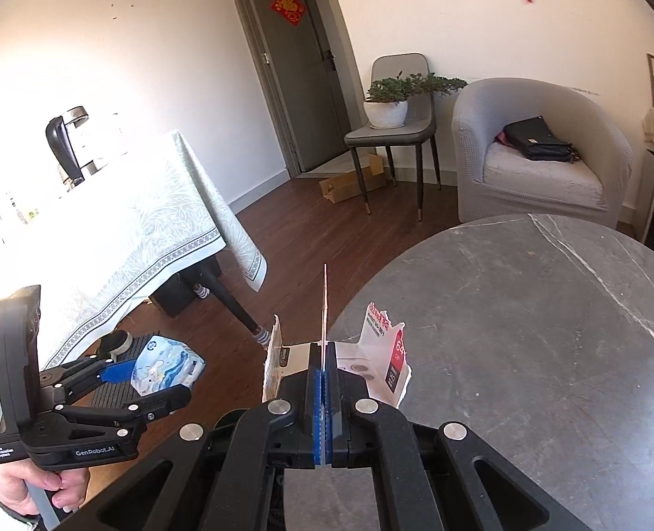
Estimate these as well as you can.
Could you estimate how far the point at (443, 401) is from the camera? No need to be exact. 0.16 meters
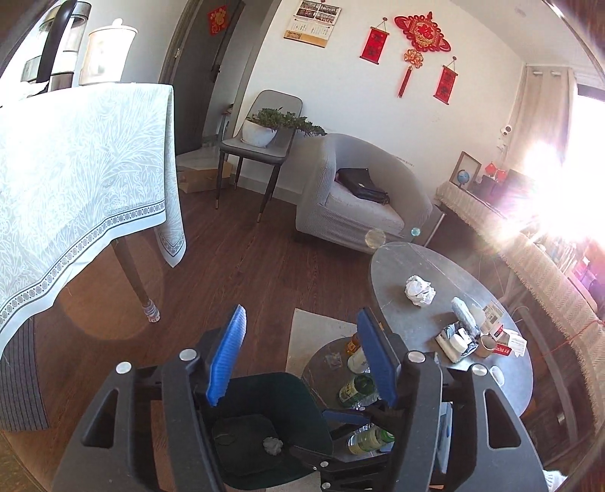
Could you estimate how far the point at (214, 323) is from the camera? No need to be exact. 0.77 meters
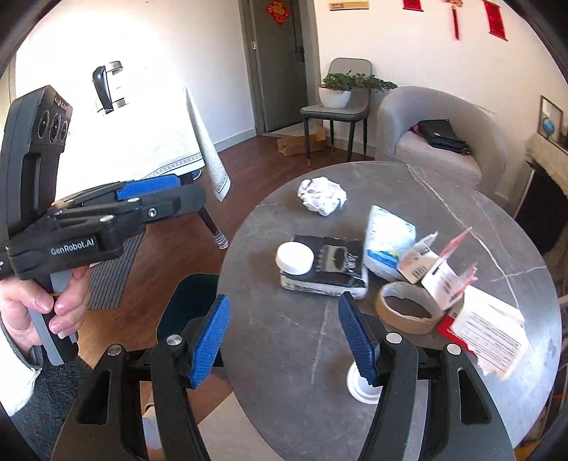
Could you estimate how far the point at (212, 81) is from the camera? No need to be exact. 1.61 meters
